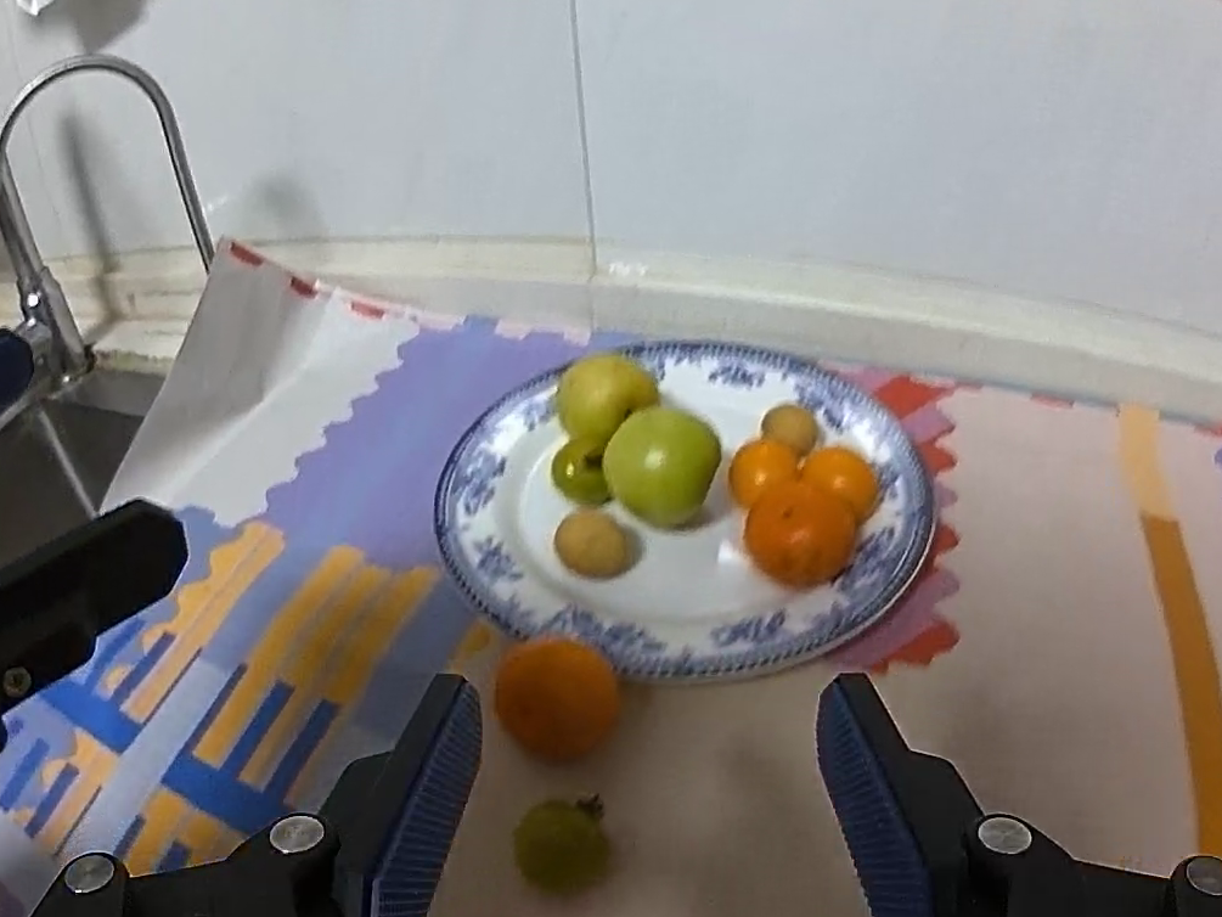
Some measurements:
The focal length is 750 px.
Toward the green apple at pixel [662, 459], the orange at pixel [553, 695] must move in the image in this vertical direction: up.
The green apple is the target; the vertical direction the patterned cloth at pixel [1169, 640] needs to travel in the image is up.
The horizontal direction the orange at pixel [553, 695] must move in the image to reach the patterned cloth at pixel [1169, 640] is right.
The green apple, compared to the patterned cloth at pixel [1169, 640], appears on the left side in the image.
